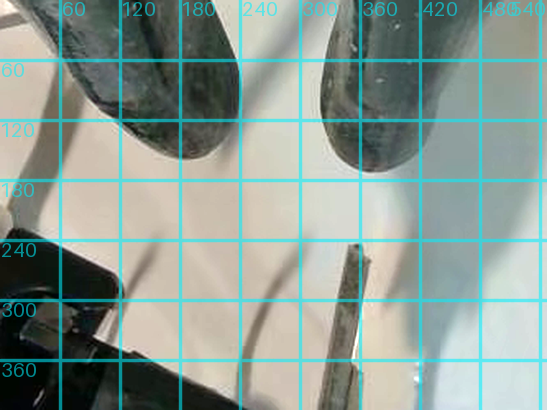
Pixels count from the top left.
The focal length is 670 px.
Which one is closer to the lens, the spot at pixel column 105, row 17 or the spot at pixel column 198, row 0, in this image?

The spot at pixel column 105, row 17

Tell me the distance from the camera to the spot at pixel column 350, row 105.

8.0cm

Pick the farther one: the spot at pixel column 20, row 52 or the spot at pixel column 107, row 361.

The spot at pixel column 20, row 52

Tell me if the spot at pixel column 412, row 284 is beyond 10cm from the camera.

Yes

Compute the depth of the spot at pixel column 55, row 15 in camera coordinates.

6.6cm

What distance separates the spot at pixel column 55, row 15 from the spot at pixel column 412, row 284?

16.0cm

